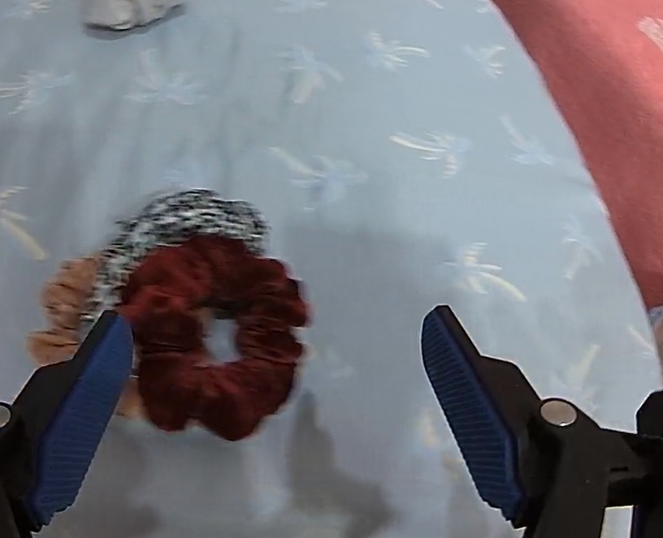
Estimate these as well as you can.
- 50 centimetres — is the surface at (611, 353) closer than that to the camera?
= Yep.
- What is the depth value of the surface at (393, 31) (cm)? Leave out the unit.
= 34.6
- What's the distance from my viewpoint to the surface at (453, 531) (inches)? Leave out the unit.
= 8.3
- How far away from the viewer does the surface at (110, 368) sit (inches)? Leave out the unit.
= 4.0
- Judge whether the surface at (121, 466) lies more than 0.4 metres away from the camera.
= Nope.
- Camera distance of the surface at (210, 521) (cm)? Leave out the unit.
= 18.2
